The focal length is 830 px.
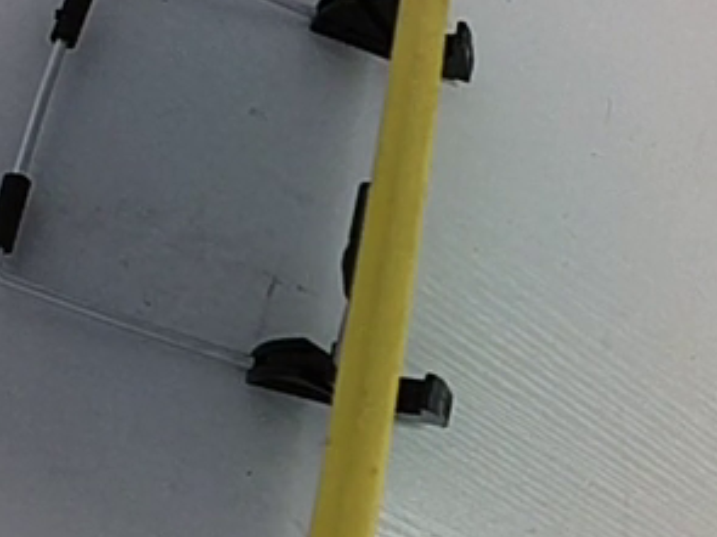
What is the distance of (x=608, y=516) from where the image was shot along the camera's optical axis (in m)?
0.331

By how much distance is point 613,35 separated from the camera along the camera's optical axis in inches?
16.77

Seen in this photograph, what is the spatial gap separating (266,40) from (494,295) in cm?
14.4

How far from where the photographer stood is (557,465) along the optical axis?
1.080 feet

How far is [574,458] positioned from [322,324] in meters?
0.122

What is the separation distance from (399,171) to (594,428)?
0.285 meters

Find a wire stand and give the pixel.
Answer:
(71,15)

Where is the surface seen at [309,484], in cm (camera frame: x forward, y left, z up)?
(28.7, 1.7, -7.7)

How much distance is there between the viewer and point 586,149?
38.9cm

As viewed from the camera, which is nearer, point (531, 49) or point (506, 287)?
point (506, 287)

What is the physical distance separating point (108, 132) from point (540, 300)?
19.1 cm

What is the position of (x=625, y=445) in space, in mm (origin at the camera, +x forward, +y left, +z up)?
(345, -117, -78)

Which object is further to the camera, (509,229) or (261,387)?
(509,229)

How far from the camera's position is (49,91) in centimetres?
29.5

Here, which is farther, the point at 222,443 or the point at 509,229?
the point at 509,229

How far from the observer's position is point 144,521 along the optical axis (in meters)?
0.262

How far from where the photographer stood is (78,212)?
0.286 meters

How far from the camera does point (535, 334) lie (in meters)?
0.344
